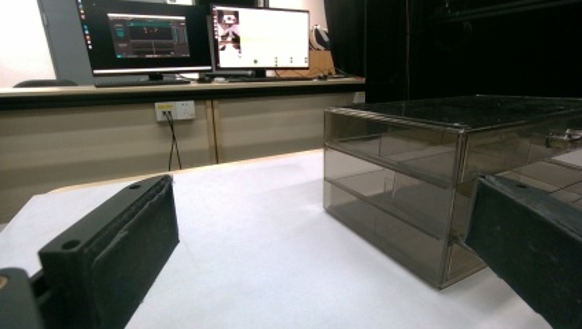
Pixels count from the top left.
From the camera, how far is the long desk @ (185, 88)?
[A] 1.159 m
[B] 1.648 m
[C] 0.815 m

[A]

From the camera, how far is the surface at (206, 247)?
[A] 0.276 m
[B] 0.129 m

[A]

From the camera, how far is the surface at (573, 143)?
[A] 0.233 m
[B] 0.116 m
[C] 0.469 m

[A]

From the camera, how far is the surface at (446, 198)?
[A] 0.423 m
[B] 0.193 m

[B]

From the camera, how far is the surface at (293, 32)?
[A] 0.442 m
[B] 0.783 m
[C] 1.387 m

[C]

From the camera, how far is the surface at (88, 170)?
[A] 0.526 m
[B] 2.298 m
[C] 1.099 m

[C]

